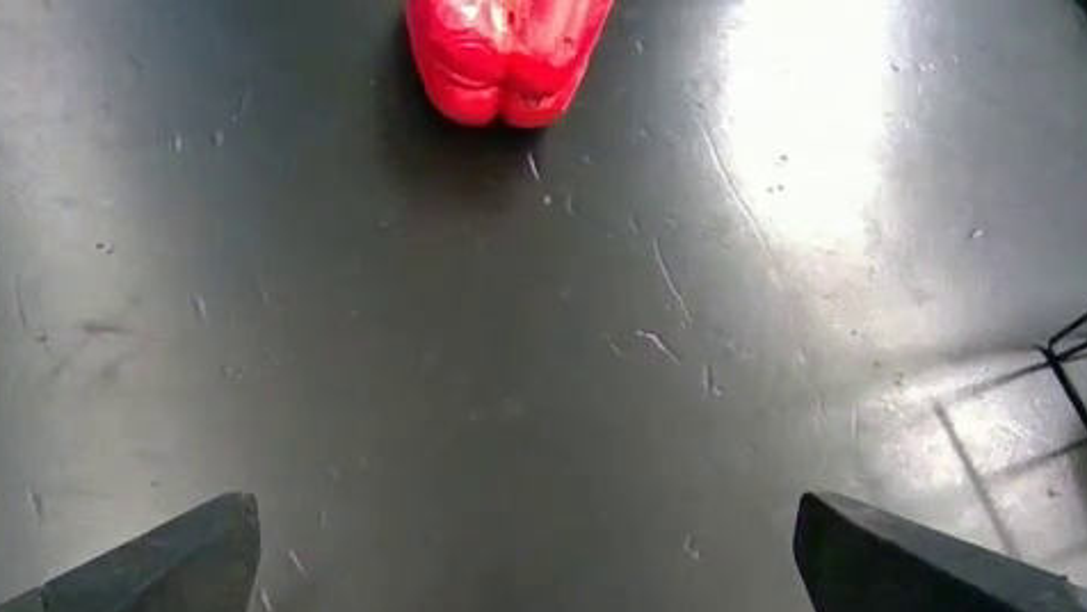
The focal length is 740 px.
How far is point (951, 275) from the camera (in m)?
0.262
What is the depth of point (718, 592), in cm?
19.8
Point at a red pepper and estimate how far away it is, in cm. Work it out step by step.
Location: (503, 53)
Opposite edges: (416, 65), (588, 65)
Apparent span = 588 − 416 = 172 px
Real span ≈ 4.8 cm
Distance from the camera = focal length × real span ÷ apparent span = 740 × 4.8 ÷ 172 = 20.7 cm
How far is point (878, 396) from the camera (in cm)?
23.5
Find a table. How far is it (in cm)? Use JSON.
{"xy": [432, 457], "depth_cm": 19.2}
